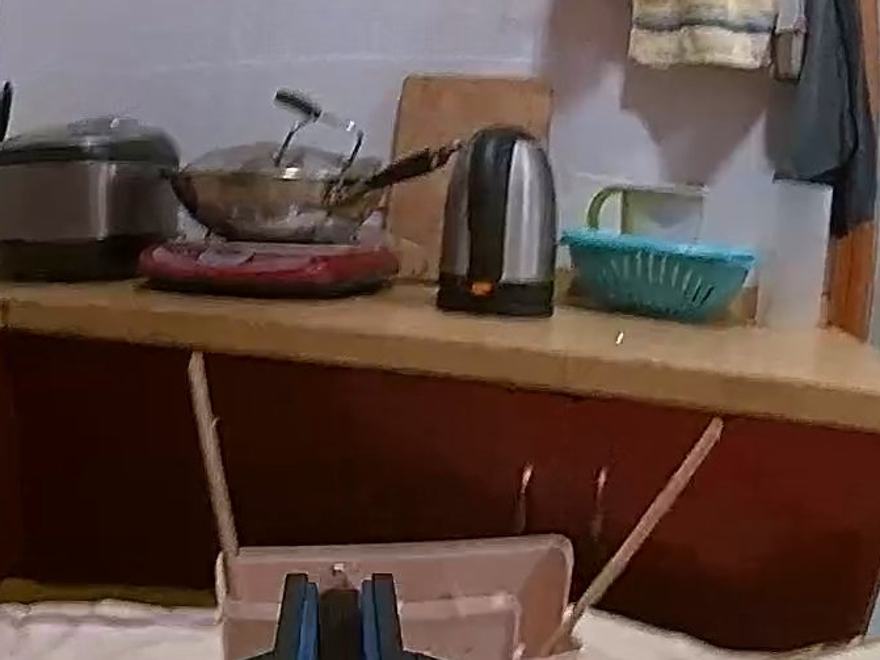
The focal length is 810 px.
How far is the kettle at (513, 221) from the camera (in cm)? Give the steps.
Actual size ≈ 13.6 cm
Opposite edges: (445, 216), (556, 225)
Apparent size = sqrt((556 - 445)^2 + (225 - 216)^2) = 111 px
Depth = focal length * actual size / apparent size = 810 * 13.6 / 111 = 99.2 cm
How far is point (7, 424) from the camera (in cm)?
103.3
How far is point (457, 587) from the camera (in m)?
0.424
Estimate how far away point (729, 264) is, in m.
0.957
